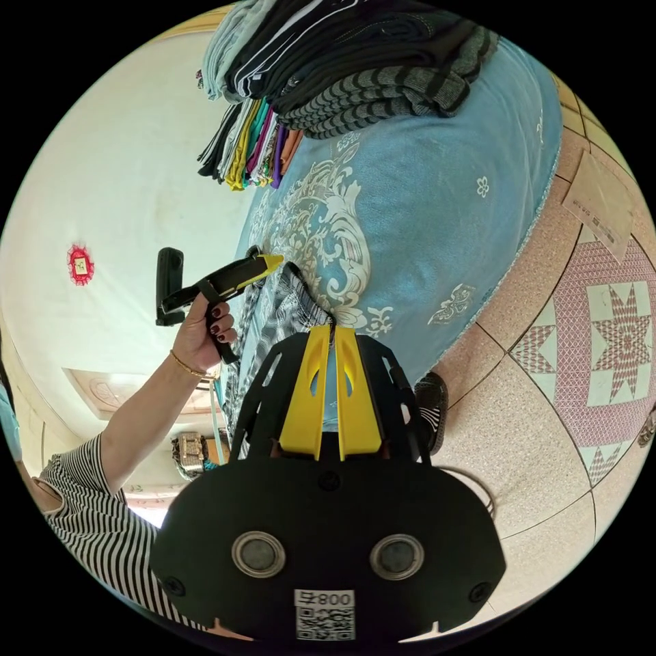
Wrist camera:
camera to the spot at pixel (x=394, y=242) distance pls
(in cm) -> 16.9cm
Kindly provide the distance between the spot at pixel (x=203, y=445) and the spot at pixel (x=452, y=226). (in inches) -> 135.7in
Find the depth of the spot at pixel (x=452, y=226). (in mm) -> 151mm
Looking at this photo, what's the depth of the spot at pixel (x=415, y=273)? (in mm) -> 188mm
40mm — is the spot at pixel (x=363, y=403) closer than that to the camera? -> nope
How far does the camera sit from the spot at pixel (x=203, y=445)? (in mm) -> 2246mm
